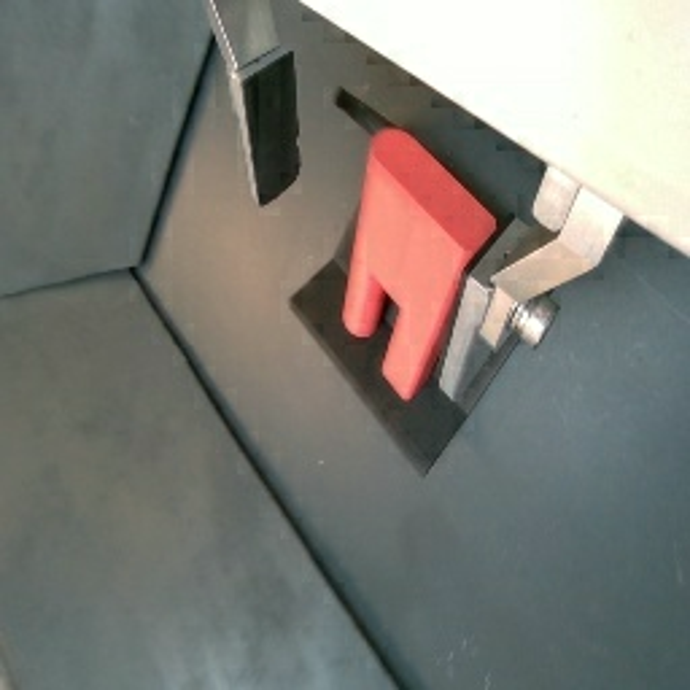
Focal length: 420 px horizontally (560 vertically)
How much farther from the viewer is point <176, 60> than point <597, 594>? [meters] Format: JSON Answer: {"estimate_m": 0.100}
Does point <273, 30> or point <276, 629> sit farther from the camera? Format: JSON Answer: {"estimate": "point <276, 629>"}
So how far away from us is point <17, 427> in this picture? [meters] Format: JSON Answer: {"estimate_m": 0.360}
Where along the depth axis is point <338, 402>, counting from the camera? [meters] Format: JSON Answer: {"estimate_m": 0.310}
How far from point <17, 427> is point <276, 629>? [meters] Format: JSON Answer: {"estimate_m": 0.259}
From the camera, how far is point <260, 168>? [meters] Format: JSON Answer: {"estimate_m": 0.152}
